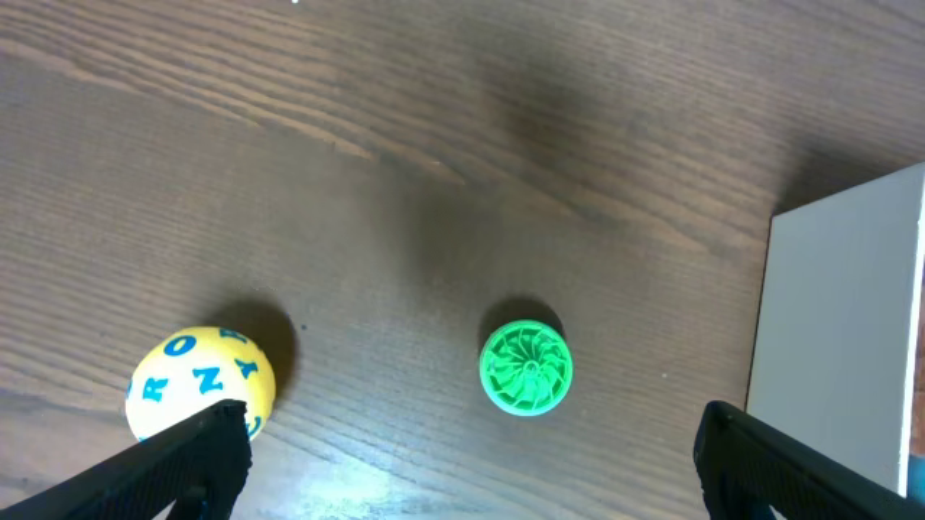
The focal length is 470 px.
the green disc from gripper fingertips	16.6 centimetres
lateral move to align with the yellow ball	11.9 centimetres left
forward gap from the gripper tips along the gripper's pointing direction to the yellow ball	10.1 centimetres
